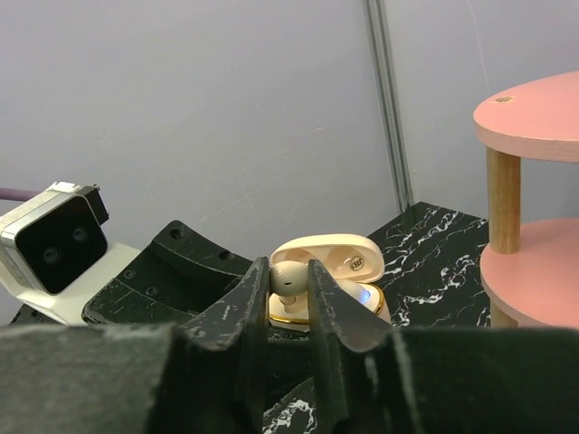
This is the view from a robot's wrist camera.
Query: In this picture, how far from the camera is pixel (542, 63)?
[A] 7.1 centimetres [B] 27.5 centimetres [C] 14.0 centimetres [D] 54.2 centimetres
Result: [D]
Query: What is the distance between the camera and pixel (525, 135)?
[A] 8.5 centimetres [B] 14.4 centimetres [C] 41.5 centimetres [D] 24.4 centimetres
Result: [D]
Query: What distance separates pixel (156, 293) from the camera?
[A] 65.3 centimetres [B] 35.4 centimetres [C] 120.3 centimetres [D] 19.2 centimetres
Result: [D]
